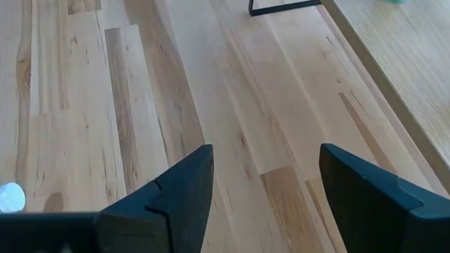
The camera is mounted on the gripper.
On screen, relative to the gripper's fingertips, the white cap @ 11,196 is lower.
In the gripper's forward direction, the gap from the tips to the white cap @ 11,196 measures 4.0 inches.
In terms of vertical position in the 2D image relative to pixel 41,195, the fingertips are further up.
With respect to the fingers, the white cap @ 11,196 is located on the left.
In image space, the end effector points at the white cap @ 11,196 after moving down.
